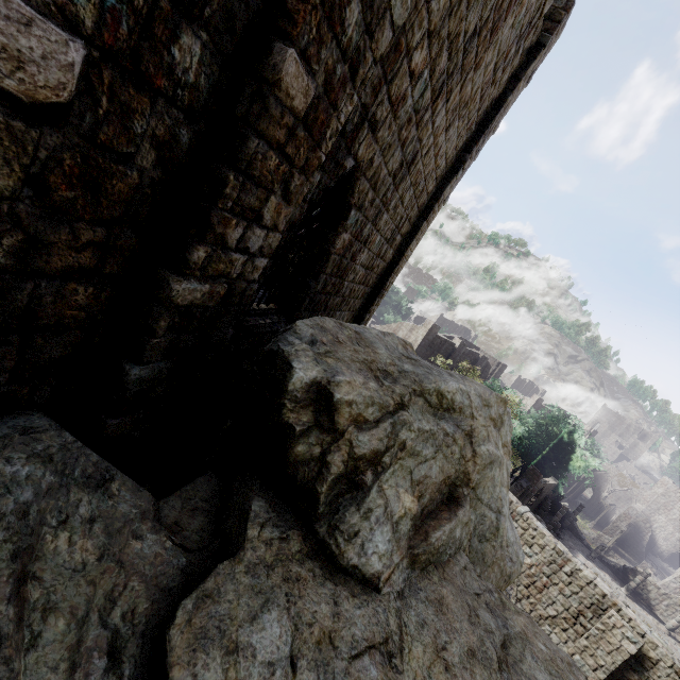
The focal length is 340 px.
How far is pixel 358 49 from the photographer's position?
3.16 meters

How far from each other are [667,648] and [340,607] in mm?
20251

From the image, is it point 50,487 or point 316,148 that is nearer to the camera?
point 50,487

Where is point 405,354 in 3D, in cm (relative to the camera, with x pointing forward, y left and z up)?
(557, -107, -23)

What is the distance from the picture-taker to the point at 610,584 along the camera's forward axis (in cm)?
3241

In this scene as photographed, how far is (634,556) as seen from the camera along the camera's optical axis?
1994 inches

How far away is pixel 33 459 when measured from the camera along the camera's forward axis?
244 centimetres

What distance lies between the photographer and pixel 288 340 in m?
3.68

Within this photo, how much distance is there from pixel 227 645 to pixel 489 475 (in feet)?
16.7

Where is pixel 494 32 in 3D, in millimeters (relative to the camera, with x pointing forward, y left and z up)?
(6934, -3153, 6273)

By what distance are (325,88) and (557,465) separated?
151 feet

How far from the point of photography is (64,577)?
219 cm

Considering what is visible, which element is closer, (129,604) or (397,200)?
(129,604)

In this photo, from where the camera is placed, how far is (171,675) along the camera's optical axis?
2068 millimetres

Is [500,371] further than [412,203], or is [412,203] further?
[500,371]

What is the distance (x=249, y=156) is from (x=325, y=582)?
3.84 meters

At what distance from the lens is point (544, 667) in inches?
167

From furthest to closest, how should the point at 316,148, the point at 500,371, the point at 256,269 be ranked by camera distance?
the point at 500,371 → the point at 256,269 → the point at 316,148

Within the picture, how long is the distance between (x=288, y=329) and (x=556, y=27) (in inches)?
496

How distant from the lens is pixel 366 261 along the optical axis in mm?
9250

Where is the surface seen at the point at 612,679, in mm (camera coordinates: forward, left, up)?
(14562, -11673, -14540)

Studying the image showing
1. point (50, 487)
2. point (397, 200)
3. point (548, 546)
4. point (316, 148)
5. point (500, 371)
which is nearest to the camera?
point (50, 487)

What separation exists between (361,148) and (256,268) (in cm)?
277
